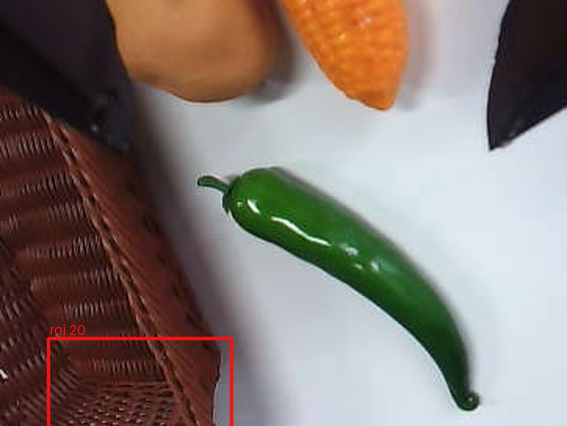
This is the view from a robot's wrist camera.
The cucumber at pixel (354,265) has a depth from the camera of 32.2 centimetres.
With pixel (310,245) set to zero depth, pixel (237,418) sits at 12.6 centimetres.
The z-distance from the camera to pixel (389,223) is 33.8 centimetres.
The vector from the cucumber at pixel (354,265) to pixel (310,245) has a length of 2.2 centimetres.
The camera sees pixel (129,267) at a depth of 32.3 centimetres.
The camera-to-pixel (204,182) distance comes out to 36.9 centimetres.
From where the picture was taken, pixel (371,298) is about 32.9 centimetres away.
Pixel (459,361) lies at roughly 33.2 centimetres from the camera.
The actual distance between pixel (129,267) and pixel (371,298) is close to 11.2 centimetres.
